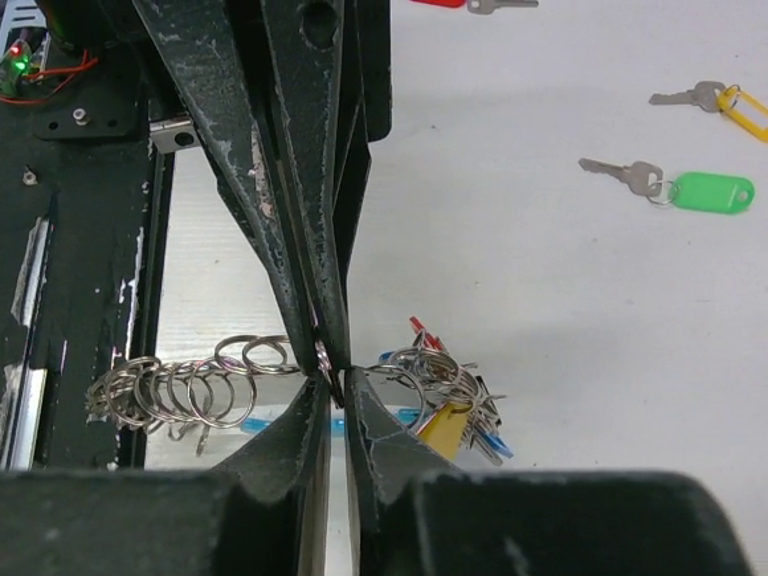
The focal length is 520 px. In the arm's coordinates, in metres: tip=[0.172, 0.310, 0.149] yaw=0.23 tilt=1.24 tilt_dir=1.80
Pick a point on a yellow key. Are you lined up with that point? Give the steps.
Yellow key: at (736, 105)
Going straight down, the gripper lands at: (337, 377)
Gap right in the picture ~ 0.266 m
Gap up in the picture ~ 0.218 m
Picture right, in the arm's axes = (cos(yaw), sin(yaw)) = (cos(0.23), sin(0.23)) = (0.974, 0.228)
Picture up, in the arm's axes = (-sin(yaw), cos(yaw)) = (-0.228, 0.974)
Move = gap right * picture right + gap up * picture up = 0.266 * (0.974, 0.228) + 0.218 * (-0.228, 0.974) = (0.209, 0.273) m
Target = tip + move = (0.172, 0.310) + (0.209, 0.273) = (0.381, 0.583) m
Distance to move = sqrt(0.209**2 + 0.273**2) = 0.344 m
Lined up (within 0.02 m)? 0.344 >= 0.02, so no
